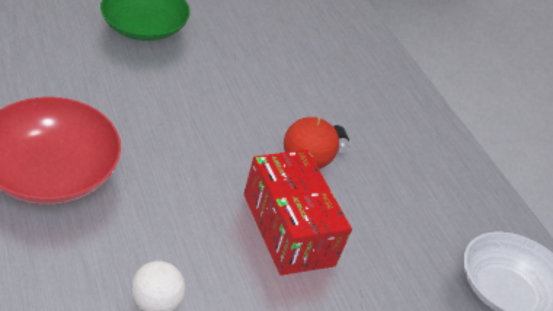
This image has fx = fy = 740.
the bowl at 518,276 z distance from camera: 90.5cm
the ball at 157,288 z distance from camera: 72.7cm
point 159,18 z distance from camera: 113.9cm
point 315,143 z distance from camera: 92.4cm
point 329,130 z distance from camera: 93.8cm
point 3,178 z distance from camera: 83.8cm
